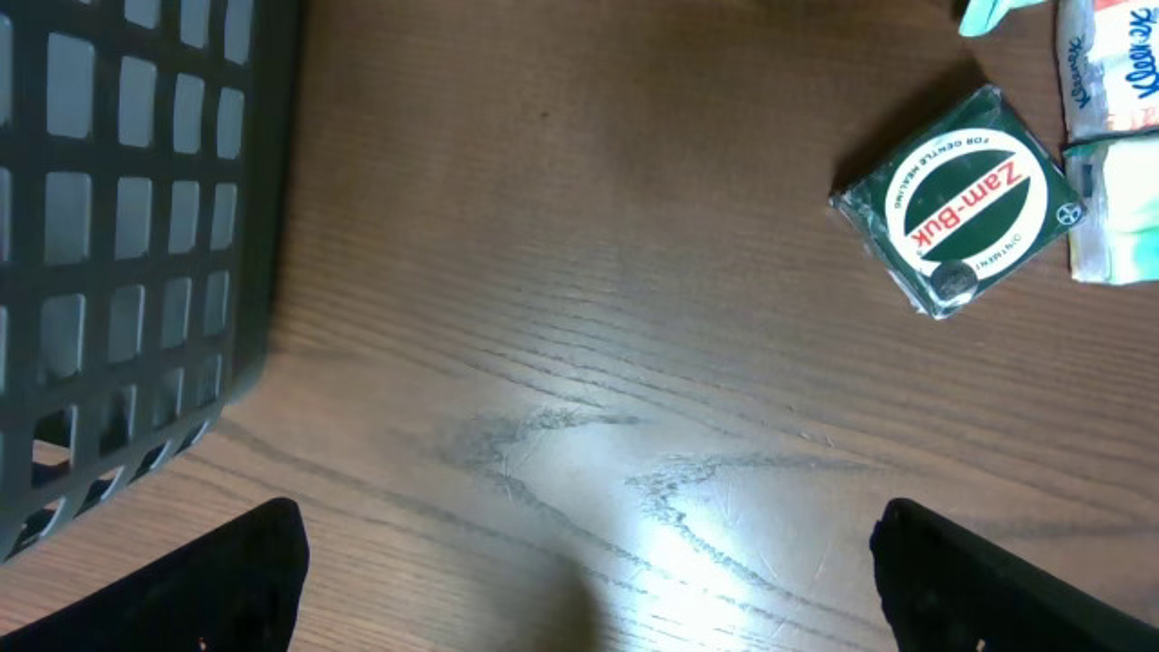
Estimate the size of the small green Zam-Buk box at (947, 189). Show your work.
Actual size ≈ 6.1 cm
Endpoints: (911, 140), (1010, 273)
Apparent size = √((1010 − 911)² + (273 − 140)²) = 166 px
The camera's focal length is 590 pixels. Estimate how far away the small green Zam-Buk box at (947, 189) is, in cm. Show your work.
Distance from the camera = focal length × actual size ÷ apparent size = 590 × 6.1 ÷ 166 = 21.7 cm
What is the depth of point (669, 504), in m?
0.281
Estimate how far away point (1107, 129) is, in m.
0.205
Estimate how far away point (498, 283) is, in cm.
27.6
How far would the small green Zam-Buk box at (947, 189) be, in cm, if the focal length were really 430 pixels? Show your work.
Distance from the camera = focal length × actual size ÷ apparent size = 430 × 6.1 ÷ 166 = 15.8 cm
